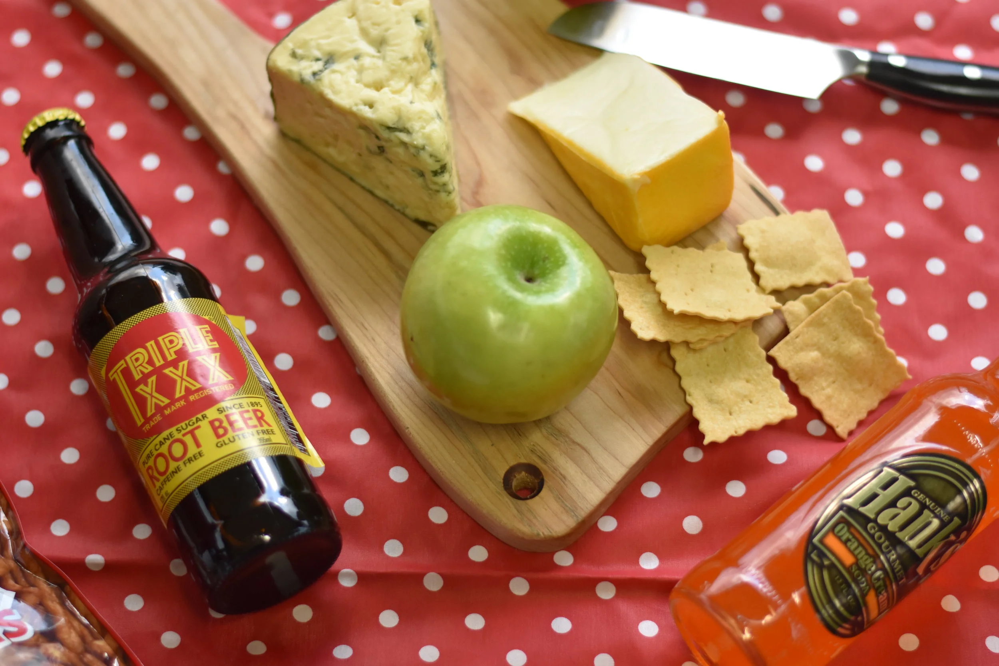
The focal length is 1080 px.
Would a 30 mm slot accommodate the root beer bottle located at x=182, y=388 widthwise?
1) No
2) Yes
1
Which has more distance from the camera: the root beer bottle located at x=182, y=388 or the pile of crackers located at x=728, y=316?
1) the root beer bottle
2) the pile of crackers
2
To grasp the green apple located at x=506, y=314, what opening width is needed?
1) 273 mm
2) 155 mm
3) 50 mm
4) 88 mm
4
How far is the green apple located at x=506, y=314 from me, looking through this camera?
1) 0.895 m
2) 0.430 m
2
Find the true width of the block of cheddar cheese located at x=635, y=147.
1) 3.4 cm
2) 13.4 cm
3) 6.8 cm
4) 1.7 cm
3
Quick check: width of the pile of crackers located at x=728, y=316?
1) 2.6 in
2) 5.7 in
2
